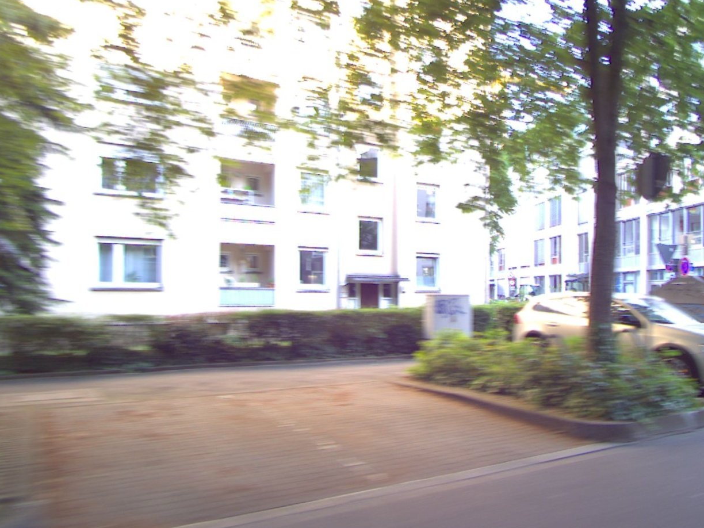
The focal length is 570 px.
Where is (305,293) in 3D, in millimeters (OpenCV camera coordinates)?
(-1678, 1021, 20616)

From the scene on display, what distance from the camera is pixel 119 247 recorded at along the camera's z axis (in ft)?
59.2

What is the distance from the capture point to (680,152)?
10063 millimetres

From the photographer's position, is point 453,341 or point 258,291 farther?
point 258,291

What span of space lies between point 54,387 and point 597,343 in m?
7.55

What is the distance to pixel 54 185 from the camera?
55.4 feet

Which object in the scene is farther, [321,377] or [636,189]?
[321,377]

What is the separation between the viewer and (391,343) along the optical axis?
1277 centimetres

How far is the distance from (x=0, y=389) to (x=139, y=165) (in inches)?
140

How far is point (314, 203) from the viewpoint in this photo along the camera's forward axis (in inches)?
831

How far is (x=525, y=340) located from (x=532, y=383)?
5.59 ft

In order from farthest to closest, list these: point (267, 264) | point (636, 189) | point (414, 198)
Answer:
point (414, 198) → point (267, 264) → point (636, 189)

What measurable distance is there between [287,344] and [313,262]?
9.78 meters

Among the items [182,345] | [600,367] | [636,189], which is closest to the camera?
[600,367]

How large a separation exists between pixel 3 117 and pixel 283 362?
592 cm

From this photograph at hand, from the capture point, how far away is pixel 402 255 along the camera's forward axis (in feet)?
74.5

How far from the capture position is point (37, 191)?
1222 centimetres

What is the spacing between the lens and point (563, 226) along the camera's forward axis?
46.2 meters

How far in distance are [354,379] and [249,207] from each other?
38.6 feet

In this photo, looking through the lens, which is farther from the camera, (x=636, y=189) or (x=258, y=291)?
(x=258, y=291)

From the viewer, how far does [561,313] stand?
33.3ft

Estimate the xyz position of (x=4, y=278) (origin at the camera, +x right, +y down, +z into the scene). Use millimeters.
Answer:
(-7121, 298, 11841)

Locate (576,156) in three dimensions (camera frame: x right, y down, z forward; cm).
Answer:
(505, -233, 1269)
